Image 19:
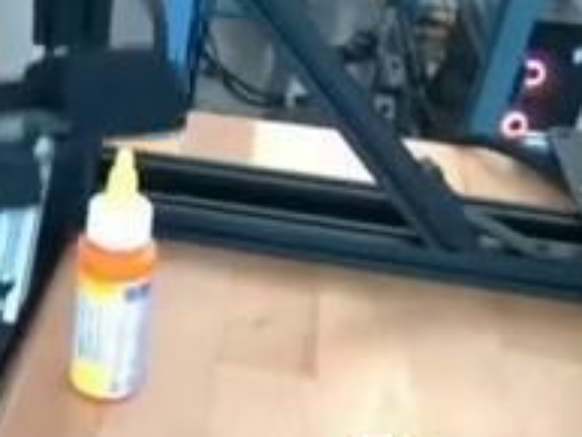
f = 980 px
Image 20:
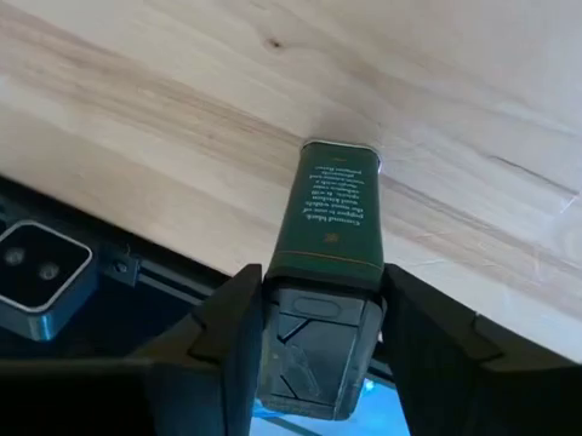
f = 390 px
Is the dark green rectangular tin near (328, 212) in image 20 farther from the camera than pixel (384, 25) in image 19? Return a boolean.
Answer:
false
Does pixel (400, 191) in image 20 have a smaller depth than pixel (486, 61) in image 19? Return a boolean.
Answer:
true
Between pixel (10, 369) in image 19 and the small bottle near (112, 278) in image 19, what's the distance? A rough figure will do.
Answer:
about 9 cm
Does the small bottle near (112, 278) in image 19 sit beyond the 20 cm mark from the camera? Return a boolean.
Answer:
true
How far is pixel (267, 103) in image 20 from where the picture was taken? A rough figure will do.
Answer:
about 16 cm
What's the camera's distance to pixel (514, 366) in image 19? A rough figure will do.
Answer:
about 53 cm
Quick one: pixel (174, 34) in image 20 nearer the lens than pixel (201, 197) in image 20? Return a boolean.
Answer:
true
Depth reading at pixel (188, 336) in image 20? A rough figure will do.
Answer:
about 7 cm
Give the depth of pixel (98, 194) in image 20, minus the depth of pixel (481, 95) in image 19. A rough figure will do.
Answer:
-183 cm
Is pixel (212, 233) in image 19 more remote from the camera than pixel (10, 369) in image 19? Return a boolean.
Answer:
true
